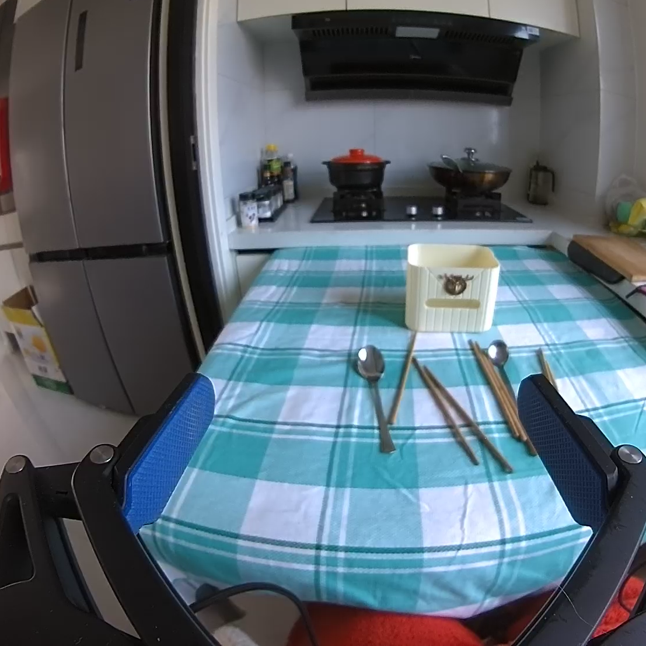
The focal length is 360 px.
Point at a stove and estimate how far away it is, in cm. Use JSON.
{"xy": [349, 204], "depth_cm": 127.2}
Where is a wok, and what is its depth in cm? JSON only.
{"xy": [470, 175], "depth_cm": 117.2}
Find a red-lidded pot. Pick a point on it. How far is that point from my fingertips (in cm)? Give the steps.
Where the fingertips would meet: pixel (364, 367), depth ≈ 13.1 cm
Red-lidded pot: pixel (359, 170), depth ≈ 122.6 cm
Ahead = object depth − fingertip depth = 122.6 − 13.1 = 109.5 cm
Right of the fingertips ≈ -1.7 cm
Down from the fingertips ≈ -39.5 cm
Distance = √(ahead² + right² + down²) = √(109.5² + (-1.7)² + (-39.5)²) = 116.4 cm
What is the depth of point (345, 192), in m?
1.285
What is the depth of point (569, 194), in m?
1.272
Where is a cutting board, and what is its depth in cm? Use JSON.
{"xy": [622, 254], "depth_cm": 77.5}
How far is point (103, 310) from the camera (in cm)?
109.9
